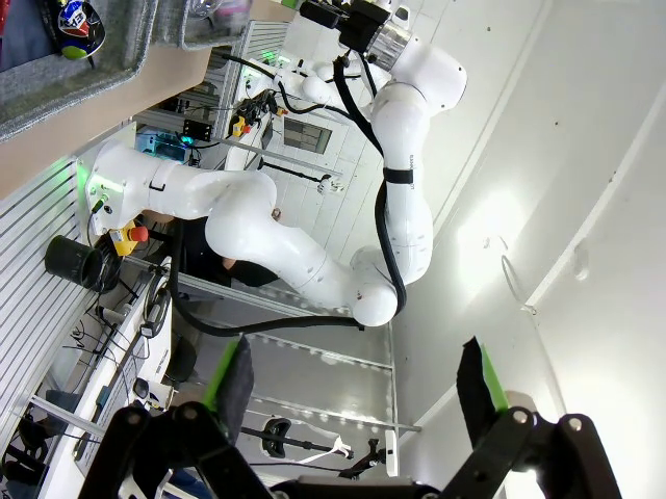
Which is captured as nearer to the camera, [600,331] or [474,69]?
[600,331]

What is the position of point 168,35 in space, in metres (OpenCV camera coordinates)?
(-0.231, -0.299, 0.419)

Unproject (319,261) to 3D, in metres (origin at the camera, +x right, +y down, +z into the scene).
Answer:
(-0.032, 0.013, 0.713)

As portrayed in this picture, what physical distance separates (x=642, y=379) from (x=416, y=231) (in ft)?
4.28

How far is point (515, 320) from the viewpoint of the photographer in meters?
2.08

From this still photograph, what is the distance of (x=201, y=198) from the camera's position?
71.4cm

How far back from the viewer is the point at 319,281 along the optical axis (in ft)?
2.34

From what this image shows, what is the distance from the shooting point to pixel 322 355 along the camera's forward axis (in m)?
3.32

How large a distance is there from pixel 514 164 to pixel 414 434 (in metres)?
2.24

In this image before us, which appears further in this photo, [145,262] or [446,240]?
[446,240]

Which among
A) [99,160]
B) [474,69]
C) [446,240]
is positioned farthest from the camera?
[446,240]

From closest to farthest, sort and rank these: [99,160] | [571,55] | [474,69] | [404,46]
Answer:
[404,46], [99,160], [571,55], [474,69]

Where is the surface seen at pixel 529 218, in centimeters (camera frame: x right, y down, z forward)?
(124.8, -23.3, 223.7)

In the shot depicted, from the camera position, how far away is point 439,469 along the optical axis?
223.5 centimetres

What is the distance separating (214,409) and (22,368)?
0.74 m

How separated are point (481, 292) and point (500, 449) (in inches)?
105.80

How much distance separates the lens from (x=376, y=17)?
52.7cm

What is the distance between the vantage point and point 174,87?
639mm

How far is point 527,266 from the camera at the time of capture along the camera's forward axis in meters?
2.14

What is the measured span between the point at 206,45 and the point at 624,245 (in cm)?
182.8

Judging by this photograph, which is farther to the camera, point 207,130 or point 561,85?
point 561,85

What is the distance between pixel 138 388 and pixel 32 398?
0.42m

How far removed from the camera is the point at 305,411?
2.84m
